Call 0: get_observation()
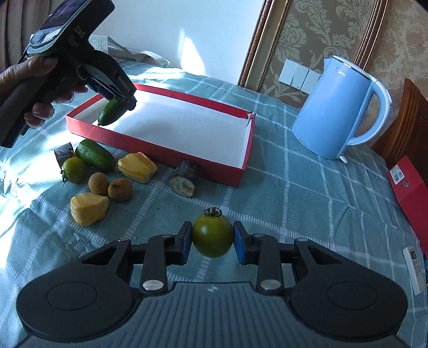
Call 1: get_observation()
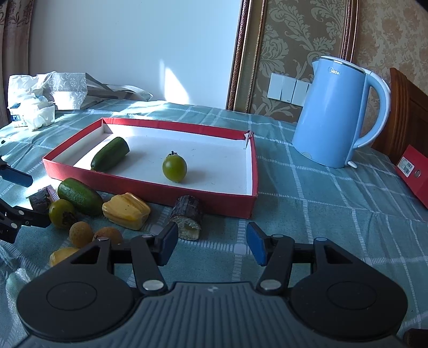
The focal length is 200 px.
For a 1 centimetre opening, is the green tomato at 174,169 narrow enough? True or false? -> False.
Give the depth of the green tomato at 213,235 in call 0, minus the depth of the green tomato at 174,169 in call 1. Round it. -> -13 centimetres.
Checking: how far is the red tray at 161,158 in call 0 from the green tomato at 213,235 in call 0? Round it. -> Approx. 18 centimetres.
